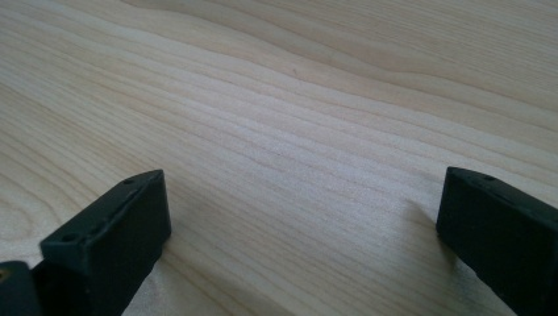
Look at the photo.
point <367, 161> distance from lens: 4.3 inches
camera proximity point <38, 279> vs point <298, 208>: Point <38, 279>
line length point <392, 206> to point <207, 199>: 2.6 inches
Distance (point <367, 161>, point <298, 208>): 1.3 inches
